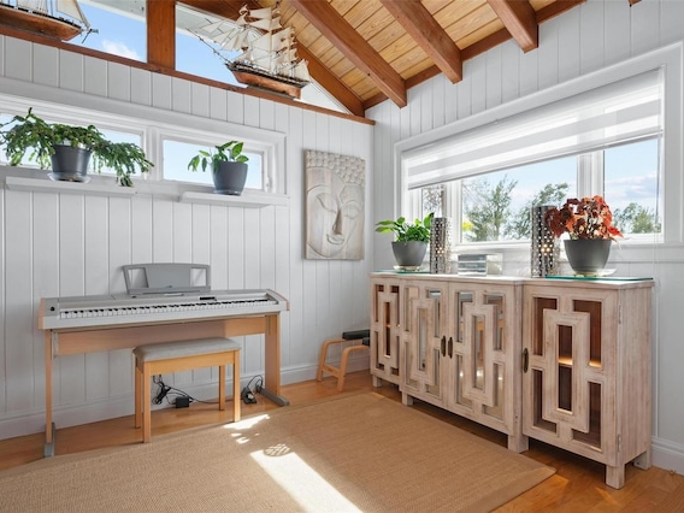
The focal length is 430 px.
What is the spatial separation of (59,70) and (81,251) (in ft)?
3.71

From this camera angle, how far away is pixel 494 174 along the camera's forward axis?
314cm

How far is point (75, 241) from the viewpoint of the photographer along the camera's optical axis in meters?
2.78

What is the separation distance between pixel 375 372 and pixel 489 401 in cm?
111

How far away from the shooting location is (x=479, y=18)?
9.45ft

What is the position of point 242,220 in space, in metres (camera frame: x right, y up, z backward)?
(-0.78, 0.28, -3.39)

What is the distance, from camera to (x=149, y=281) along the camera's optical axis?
2887 mm

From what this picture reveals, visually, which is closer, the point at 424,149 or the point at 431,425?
the point at 431,425

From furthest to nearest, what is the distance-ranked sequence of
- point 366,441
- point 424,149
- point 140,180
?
point 424,149
point 140,180
point 366,441

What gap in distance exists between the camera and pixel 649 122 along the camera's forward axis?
2.19 meters

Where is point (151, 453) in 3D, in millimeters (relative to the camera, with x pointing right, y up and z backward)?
(-1014, -1048, -2312)

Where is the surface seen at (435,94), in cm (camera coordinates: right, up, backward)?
(76, 131, -345)

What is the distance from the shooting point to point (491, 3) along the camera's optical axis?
2.50 meters

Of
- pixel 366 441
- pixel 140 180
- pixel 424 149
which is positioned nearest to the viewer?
pixel 366 441

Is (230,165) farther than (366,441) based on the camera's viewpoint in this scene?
Yes

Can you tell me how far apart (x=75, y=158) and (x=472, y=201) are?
2.69 m

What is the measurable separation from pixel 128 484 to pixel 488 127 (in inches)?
118

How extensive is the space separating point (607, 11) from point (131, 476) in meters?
3.47

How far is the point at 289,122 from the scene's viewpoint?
3614 mm

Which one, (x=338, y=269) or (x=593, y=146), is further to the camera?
(x=338, y=269)

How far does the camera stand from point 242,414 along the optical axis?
9.43 ft

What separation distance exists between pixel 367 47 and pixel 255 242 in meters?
1.81

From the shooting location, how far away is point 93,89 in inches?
111
